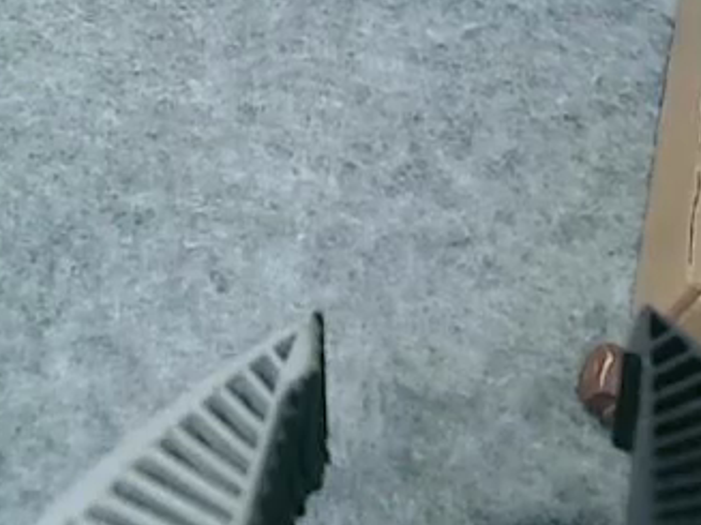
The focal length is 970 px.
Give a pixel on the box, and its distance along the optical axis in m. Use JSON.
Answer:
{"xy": [693, 131], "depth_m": 0.240}

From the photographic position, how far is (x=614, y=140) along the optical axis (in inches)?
10.82

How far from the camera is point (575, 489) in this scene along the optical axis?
0.682 feet

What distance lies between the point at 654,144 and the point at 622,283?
0.05 meters

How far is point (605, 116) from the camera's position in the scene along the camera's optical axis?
28.0 cm

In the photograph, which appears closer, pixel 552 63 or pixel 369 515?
pixel 369 515

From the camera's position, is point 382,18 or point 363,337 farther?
point 382,18

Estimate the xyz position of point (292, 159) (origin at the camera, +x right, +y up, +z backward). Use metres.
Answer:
(-0.015, 0.026, -0.247)

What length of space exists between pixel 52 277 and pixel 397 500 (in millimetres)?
88

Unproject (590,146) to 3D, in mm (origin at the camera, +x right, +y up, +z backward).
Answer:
(69, 33, -271)

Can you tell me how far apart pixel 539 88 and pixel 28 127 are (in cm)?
14.1

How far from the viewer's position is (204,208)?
23.3cm

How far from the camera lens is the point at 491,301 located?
0.765 feet

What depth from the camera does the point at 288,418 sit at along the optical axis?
107 millimetres

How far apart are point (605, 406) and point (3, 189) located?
0.14 metres

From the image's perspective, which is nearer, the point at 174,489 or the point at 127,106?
the point at 174,489

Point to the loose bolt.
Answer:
(607, 384)

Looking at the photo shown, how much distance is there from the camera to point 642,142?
276 millimetres

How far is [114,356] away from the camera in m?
0.21
